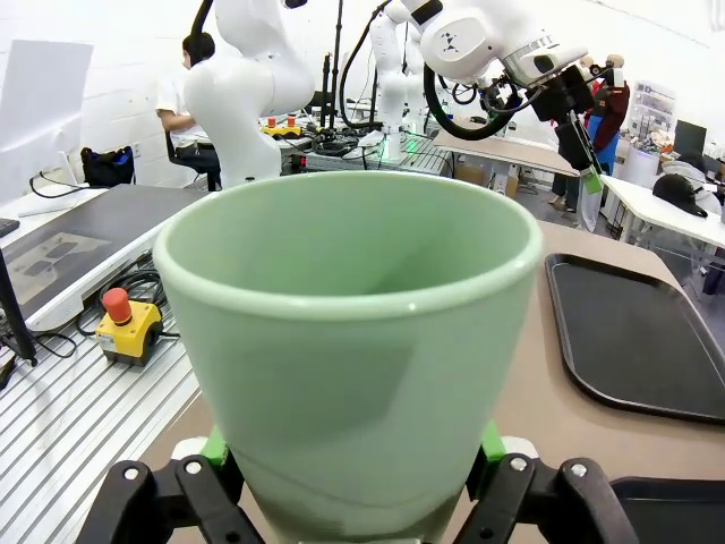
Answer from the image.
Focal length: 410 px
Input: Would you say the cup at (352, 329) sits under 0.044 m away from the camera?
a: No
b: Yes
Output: a
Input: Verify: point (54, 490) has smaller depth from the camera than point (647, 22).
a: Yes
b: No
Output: a
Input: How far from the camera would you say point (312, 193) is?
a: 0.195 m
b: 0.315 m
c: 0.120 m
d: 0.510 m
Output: c
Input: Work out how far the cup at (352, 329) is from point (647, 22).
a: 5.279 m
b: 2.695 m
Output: a
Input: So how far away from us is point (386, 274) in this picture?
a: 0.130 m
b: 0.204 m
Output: a
